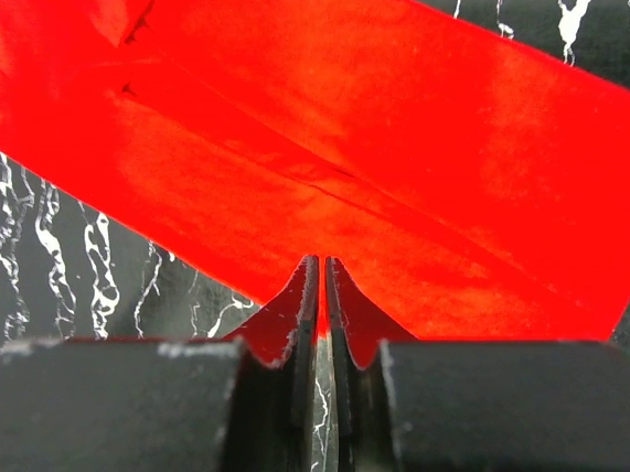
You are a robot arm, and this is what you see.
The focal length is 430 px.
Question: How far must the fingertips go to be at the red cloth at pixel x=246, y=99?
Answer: It's 7.8 inches.

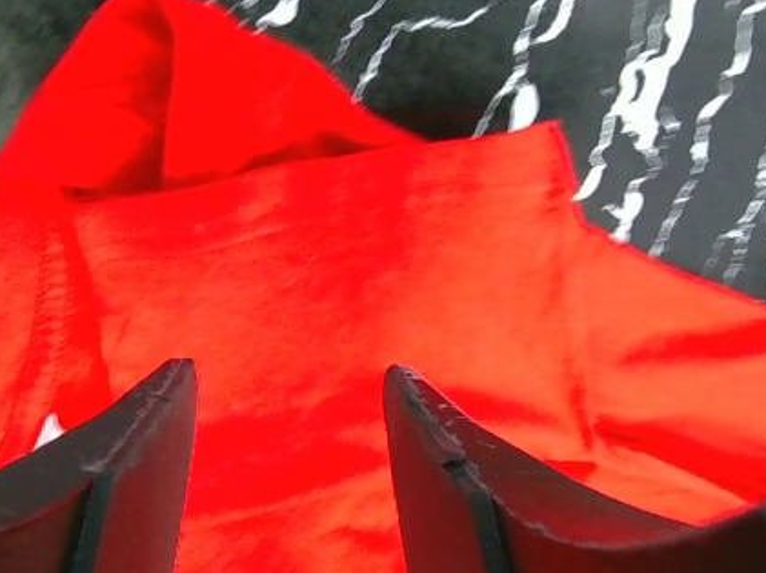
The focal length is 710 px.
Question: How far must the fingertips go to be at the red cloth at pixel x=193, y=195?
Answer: It's 3.1 inches.

